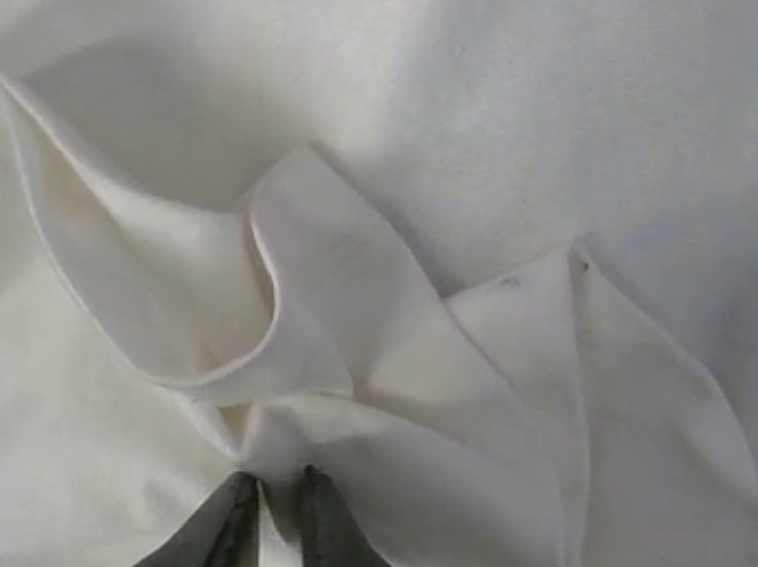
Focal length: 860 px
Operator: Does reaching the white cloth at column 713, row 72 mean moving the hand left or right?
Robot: Right
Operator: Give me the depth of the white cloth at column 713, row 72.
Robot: About 11.9 centimeters
